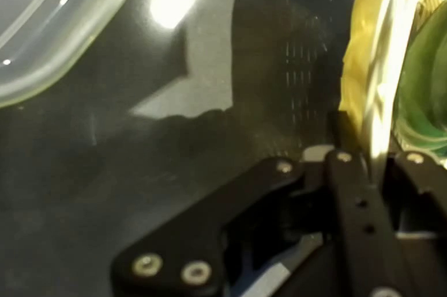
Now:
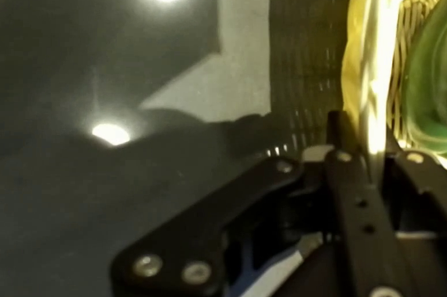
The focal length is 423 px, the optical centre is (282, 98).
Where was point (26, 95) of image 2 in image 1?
[89, 150]
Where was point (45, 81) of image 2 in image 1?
[101, 138]
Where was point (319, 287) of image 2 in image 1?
on the gripper
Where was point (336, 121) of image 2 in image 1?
on the gripper
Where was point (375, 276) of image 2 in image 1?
on the gripper
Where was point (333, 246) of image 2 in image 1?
on the gripper
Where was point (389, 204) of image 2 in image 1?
on the gripper
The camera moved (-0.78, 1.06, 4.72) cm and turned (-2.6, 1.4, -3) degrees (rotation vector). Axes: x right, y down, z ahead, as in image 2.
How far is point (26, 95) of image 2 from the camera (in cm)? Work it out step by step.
In image 1: (89, 150)
Lens distortion: small
With the camera's turn undone = (89, 150) rotated by (2.6, -1.4, 3) degrees = (75, 121)
Shift in x = 75 - 26 = 49 px
Pixels from centre = 75 - 282 = -207 px
Depth = (focal length * move right - pixels from centre * move ahead) / shift = (423 * (-0.78) - (-207) * 4.72) / 49 = (-329.94 - (-977.04)) / 49 = 647.1 / 49 = 13.2 cm
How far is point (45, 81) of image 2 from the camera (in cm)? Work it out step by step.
In image 1: (101, 138)
Lens distortion: small
With the camera's turn undone = (101, 138) rotated by (2.6, -1.4, 3) degrees = (88, 109)
Shift in x = 88 - 45 = 43 px
Pixels from centre = 88 - 282 = -194 px
Depth = (focal length * move right - pixels from centre * move ahead) / shift = (423 * (-0.78) - (-194) * 4.72) / 43 = (-329.94 - (-915.68)) / 43 = 585.74 / 43 = 13.6 cm
